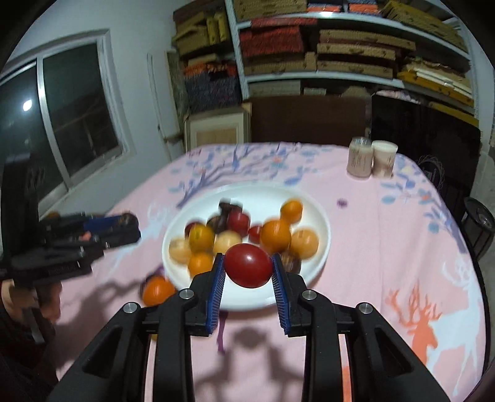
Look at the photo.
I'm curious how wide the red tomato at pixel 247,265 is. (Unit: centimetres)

About 3.2 centimetres.

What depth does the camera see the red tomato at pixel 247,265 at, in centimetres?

About 10.7 centimetres.

